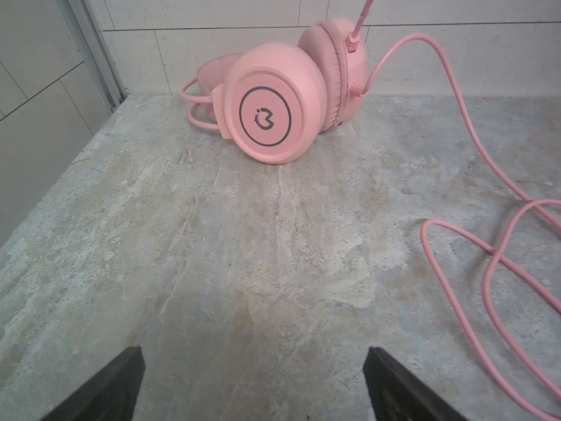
Between point (259, 54) and point (60, 129), the one that lies farther from the camera is point (60, 129).
Between point (515, 279) and point (252, 309), the one that lies farther from the camera is point (515, 279).
Measured from the camera, point (265, 226) is 21 centimeters away.
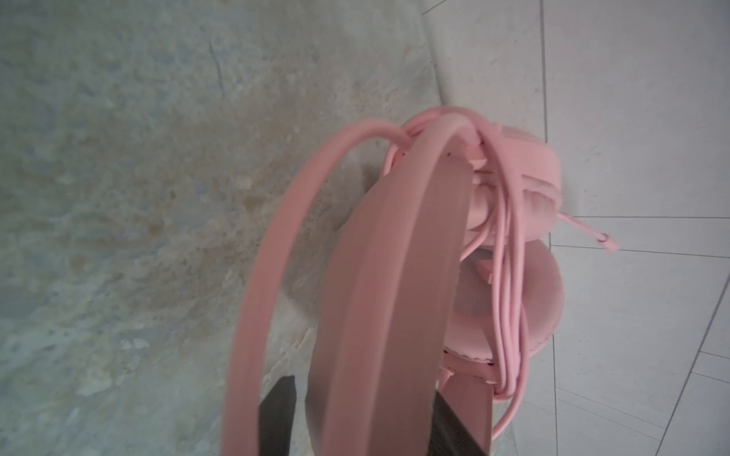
Between point (499, 368) and point (579, 418), the one that lies farther from the camera is point (579, 418).
Between point (644, 122) and point (535, 131), the one that lies farther from the camera is point (535, 131).
Measured from the camera, point (573, 183) is 24 centimeters away.
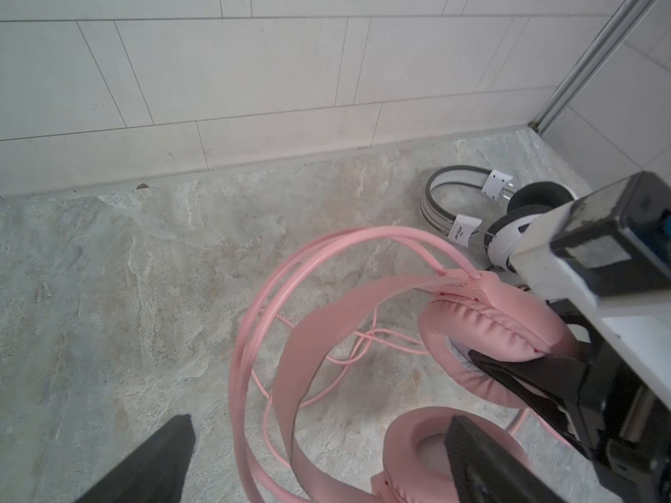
Between point (597, 371) and point (193, 252), the one that lies farther from the camera is point (193, 252).
Between point (620, 112) and point (99, 232), the one that lies farther from the camera is point (620, 112).
Measured from the camera, point (459, 136) is 66 centimeters away.
